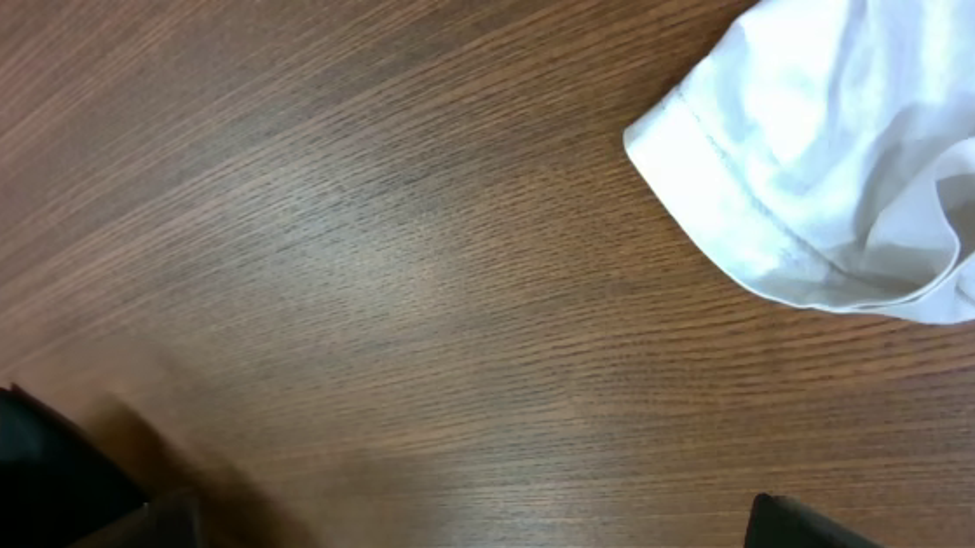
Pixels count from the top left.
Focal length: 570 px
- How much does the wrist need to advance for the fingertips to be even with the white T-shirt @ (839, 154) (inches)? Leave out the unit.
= 3.7
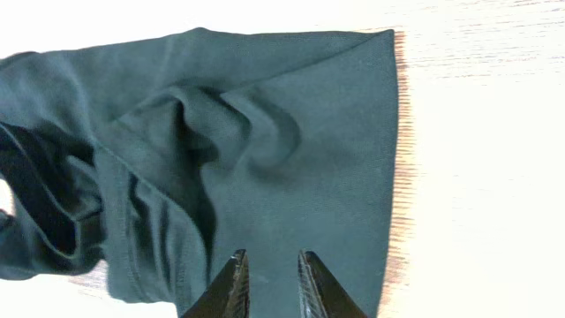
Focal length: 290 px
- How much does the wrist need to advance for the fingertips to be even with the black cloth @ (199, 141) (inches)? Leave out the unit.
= 4.4
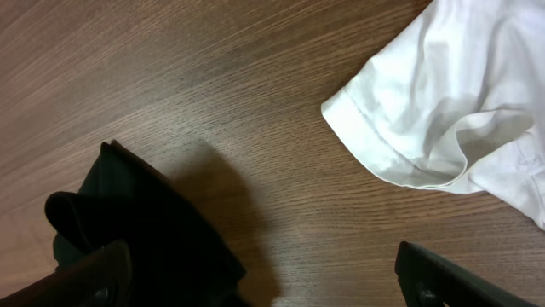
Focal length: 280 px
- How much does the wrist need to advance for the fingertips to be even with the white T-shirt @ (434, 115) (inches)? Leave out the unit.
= 3.8
